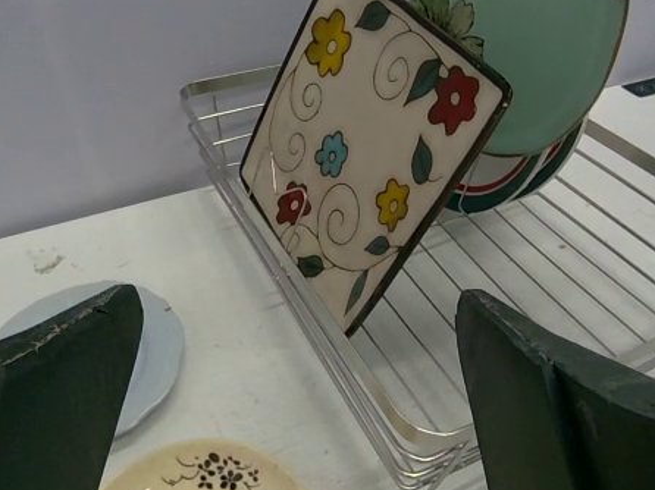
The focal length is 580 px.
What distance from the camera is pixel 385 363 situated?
1.443ft

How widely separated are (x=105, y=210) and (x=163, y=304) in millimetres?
176

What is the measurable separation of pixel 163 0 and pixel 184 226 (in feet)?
0.661

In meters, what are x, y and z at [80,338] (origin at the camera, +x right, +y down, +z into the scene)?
(-0.049, 0.019, 0.114)

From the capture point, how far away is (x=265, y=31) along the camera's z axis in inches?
20.81

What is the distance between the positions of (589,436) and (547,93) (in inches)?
14.46

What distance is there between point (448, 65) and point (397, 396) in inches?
9.08

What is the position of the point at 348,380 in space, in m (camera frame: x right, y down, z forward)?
(0.014, 0.090, 0.383)

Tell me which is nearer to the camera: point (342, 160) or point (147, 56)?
point (342, 160)

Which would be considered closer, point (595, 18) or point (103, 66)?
point (595, 18)

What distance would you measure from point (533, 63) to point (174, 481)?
0.372 m

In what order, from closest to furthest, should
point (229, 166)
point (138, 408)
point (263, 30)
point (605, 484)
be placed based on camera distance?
point (605, 484) → point (138, 408) → point (263, 30) → point (229, 166)

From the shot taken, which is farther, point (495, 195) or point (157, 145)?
point (157, 145)

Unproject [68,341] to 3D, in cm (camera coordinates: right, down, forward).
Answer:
(-4.9, 1.8, 10.9)

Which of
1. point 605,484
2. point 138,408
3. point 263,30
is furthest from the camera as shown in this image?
point 263,30

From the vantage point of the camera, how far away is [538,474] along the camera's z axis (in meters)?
0.095

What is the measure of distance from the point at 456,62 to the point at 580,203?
304 mm

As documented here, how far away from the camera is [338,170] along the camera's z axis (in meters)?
0.430

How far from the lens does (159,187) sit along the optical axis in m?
0.588

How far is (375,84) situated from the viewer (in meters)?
0.402

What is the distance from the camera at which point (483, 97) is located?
32.7 centimetres

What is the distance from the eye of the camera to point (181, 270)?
50.9 cm

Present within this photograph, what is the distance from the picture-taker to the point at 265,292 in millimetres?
491
